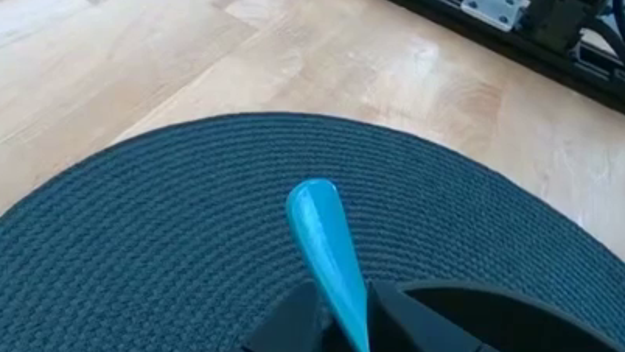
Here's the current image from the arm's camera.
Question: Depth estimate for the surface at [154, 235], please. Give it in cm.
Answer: The depth is 22.2 centimeters.

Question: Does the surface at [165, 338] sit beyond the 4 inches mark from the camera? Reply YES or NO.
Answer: YES

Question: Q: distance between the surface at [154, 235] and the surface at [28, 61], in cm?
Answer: Roughly 14.5 centimeters.

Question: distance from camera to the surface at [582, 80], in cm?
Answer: The depth is 46.7 centimeters.

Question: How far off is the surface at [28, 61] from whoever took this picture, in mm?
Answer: Its depth is about 286 millimeters.

